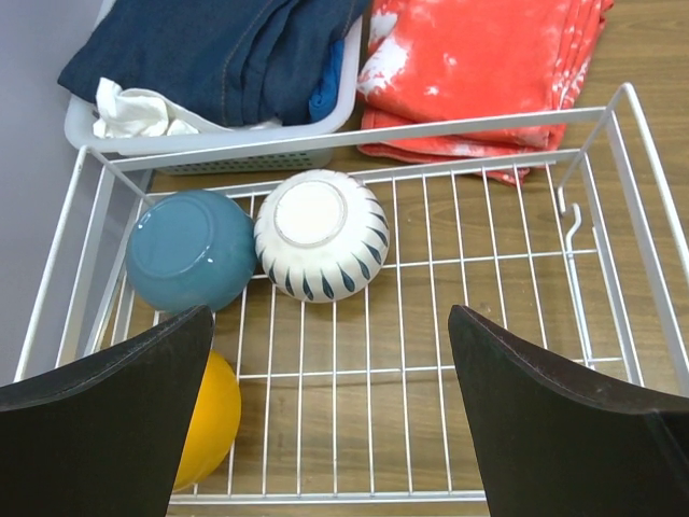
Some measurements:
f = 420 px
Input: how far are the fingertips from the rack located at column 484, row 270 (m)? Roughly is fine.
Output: 0.27
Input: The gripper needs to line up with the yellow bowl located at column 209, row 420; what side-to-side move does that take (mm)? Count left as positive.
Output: 90
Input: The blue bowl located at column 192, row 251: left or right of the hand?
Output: left
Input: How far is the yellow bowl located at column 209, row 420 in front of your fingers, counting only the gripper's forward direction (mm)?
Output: 22
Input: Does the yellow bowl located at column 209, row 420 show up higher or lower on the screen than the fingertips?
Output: Lower
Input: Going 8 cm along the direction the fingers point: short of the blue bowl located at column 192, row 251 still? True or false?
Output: True
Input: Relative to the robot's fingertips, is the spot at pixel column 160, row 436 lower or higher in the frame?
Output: Lower
